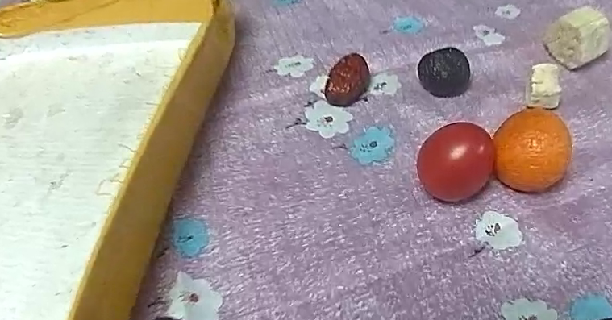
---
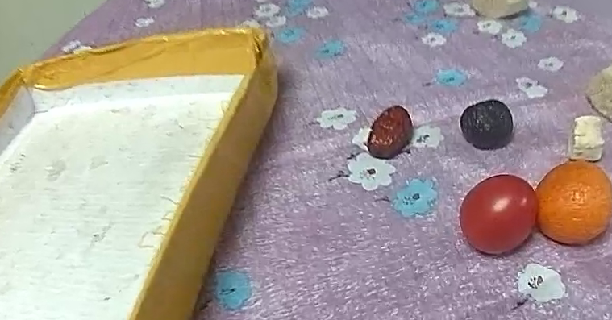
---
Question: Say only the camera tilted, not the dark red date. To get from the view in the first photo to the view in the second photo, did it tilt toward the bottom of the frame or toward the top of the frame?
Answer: Toward the top of the frame.

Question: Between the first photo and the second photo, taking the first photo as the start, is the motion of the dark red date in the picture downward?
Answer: Yes.

